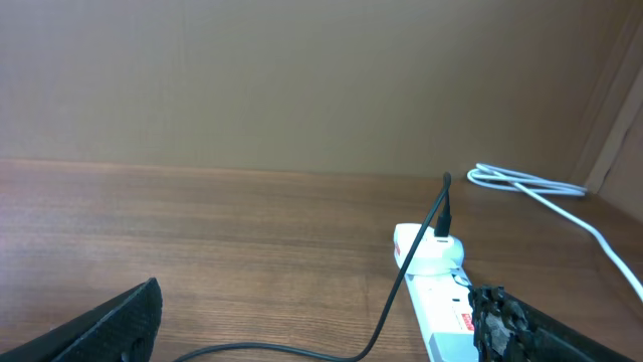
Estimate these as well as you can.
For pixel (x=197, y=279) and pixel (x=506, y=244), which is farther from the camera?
Pixel (x=506, y=244)
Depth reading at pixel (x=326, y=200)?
21 inches
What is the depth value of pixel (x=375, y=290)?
14 inches
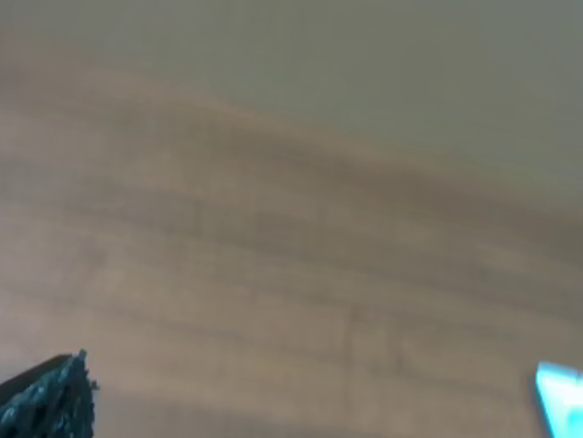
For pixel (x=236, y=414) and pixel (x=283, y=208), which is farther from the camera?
Pixel (x=283, y=208)
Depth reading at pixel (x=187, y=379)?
13 inches
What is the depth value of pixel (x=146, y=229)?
16 inches
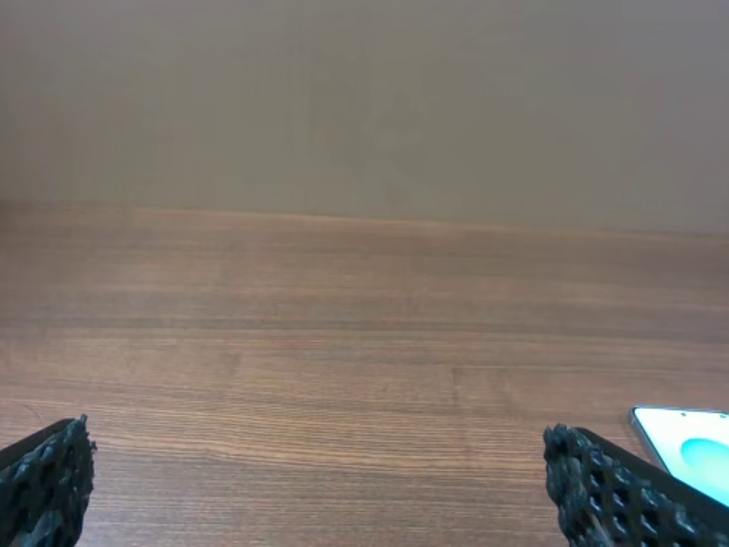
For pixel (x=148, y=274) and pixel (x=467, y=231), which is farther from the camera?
Pixel (x=467, y=231)
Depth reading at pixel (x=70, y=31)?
21 inches
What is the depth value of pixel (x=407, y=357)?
16 inches
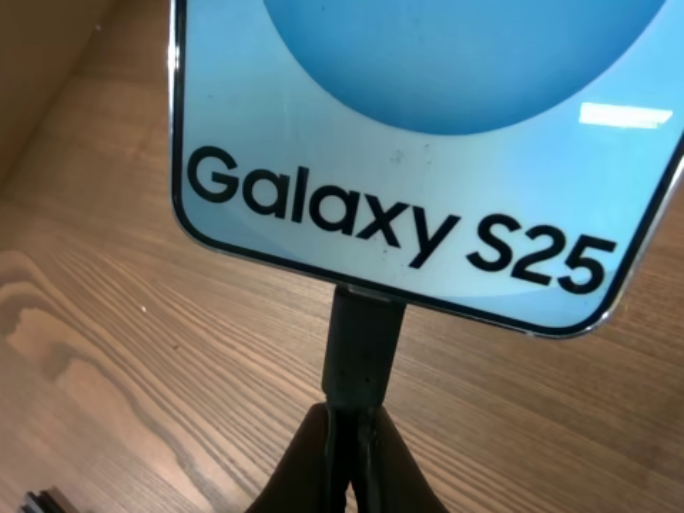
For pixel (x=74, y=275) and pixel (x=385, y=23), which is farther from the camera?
Pixel (x=74, y=275)
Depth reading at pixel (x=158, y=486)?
16 inches
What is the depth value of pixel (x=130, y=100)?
26 inches
